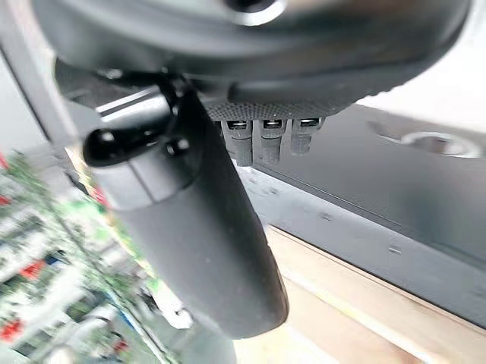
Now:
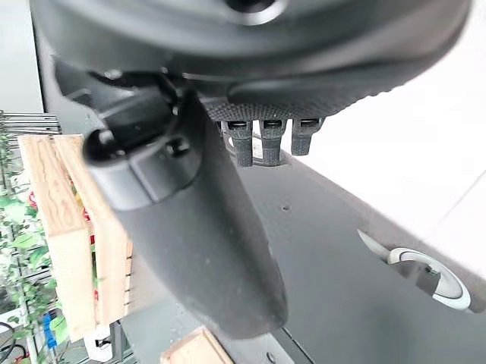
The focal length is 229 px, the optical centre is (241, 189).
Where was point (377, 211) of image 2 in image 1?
[379, 104]
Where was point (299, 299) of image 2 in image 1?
[331, 175]
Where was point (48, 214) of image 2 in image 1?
hidden
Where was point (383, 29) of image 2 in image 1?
on the gripper
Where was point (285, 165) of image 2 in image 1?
hidden
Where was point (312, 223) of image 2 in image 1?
[325, 130]
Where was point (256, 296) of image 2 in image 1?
on the gripper
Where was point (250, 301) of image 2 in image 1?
on the gripper
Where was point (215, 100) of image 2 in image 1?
on the gripper
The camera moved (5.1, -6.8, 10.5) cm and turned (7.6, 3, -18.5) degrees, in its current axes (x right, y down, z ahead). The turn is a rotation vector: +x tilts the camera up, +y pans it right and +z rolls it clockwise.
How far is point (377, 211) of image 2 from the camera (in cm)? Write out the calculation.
In image 1: (379, 104)
Lens distortion: small
With the camera's turn undone = (379, 104) rotated by (-7.6, -3, 18.5) degrees = (374, 182)
Parallax in y = 182 - 211 = -29 px
Pixels from centre = 182 - 189 = -7 px
Depth = (focal length * move down - pixels from centre * move ahead) / parallax = (229 * (-6.8) - (-7) * 10.5) / (-29) = (-1557.2 - (-73.5)) / (-29) = -1483.7 / (-29) = 51.2 cm
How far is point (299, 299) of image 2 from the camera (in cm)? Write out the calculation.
In image 1: (331, 175)
Lens distortion: small
With the camera's turn undone = (331, 175) rotated by (-7.6, -3, 18.5) degrees = (313, 232)
Parallax in y = 232 - 299 = -67 px
Pixels from centre = 232 - 189 = 43 px
Depth = (focal length * move down - pixels from centre * move ahead) / parallax = (229 * (-6.8) - 43 * 10.5) / (-67) = (-1557.2 - 451.5) / (-67) = -2008.7 / (-67) = 30.0 cm
